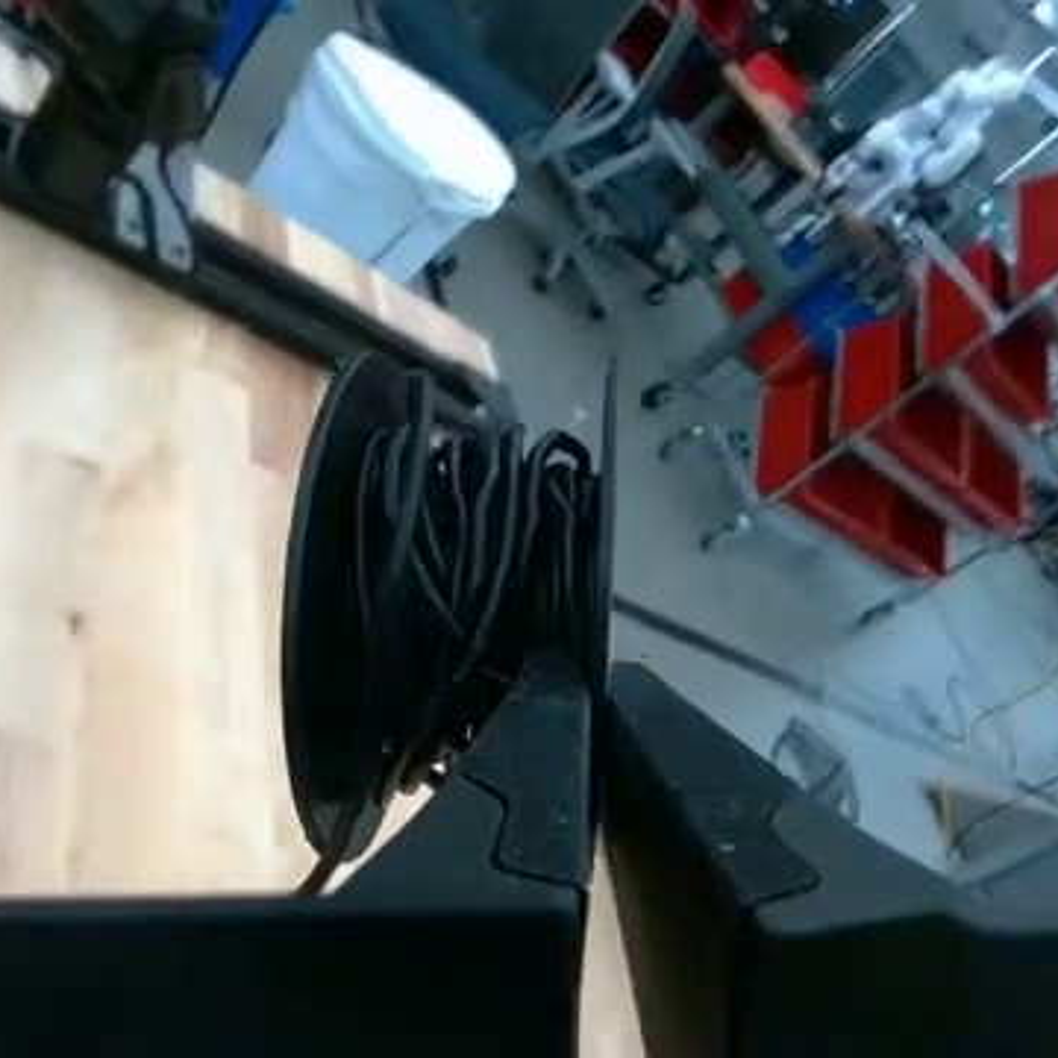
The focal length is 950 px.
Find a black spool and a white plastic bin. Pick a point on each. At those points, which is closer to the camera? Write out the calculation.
Black spool: pixel (451, 524), depth: about 12.1 cm
White plastic bin: pixel (386, 171), depth: about 164.2 cm
Comparison: 12.1 < 164.2
Closer: black spool
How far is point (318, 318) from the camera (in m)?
0.682
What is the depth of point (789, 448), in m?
3.181
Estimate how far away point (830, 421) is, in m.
3.106
